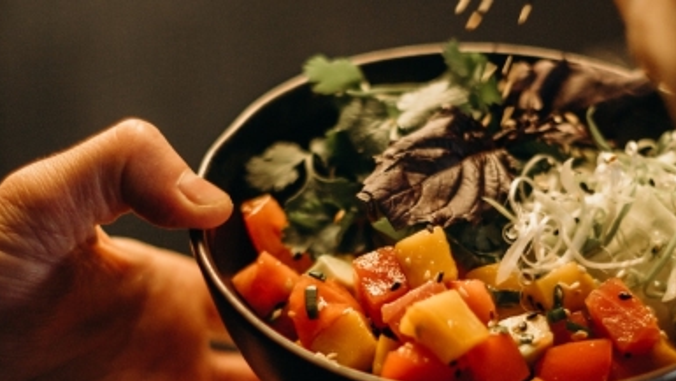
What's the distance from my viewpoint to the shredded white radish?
41.5 centimetres
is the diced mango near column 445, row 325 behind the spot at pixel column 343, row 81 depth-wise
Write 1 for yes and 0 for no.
0
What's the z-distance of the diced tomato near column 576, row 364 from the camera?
36.6 centimetres
